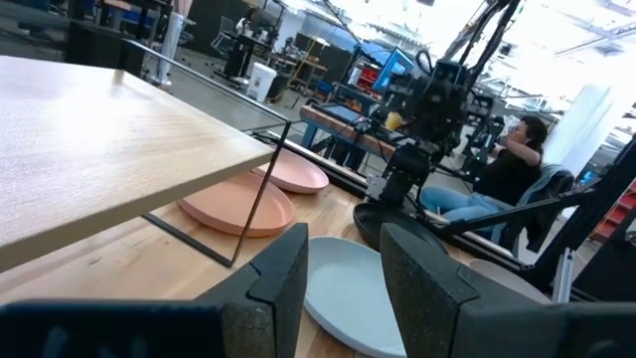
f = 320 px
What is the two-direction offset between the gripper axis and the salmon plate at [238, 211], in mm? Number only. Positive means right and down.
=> [-133, 150]
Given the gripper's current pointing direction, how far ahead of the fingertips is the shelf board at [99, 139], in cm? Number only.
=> 8.9
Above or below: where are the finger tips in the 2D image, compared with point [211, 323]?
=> above
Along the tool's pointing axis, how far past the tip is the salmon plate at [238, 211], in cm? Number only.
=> 34.0
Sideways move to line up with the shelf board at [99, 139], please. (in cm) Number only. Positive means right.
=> -14.1
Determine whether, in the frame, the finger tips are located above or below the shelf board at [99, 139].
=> below
